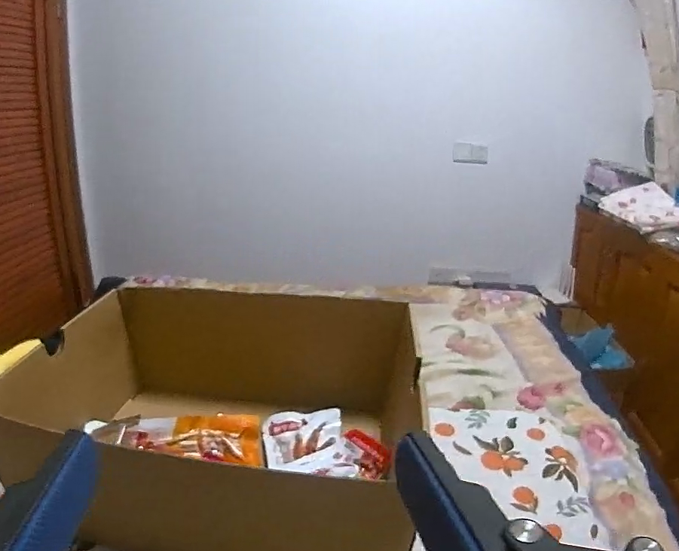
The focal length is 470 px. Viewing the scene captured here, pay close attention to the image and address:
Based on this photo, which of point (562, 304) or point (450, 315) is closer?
point (450, 315)

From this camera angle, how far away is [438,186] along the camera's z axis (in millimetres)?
2145

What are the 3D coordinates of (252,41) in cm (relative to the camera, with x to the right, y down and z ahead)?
(-35.3, -109.1, 193.6)

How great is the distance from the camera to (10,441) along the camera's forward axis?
0.238 metres

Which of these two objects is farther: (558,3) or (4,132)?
(558,3)

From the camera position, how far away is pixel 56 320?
1.212 metres

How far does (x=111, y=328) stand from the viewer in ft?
1.430

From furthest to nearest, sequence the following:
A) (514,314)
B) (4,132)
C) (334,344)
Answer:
(514,314), (4,132), (334,344)

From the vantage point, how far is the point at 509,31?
1.879 meters

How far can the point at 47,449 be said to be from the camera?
23.4 cm

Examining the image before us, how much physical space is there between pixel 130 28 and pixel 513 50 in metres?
1.838

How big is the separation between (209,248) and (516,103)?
5.526ft

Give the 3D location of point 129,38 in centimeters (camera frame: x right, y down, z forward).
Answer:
(-97.4, -120.8, 191.9)

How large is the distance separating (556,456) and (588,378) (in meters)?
0.803

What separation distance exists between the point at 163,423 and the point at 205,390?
0.095 m

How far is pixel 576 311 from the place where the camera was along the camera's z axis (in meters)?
2.009

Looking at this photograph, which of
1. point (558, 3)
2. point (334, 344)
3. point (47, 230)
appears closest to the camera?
point (334, 344)

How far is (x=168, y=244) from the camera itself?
7.459 ft

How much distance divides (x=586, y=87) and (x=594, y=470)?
190.0 centimetres

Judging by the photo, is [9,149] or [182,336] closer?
[182,336]

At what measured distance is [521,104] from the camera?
1.991m

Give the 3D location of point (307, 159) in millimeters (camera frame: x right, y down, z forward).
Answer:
(-135, -543, 2122)

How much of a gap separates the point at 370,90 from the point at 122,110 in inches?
47.72
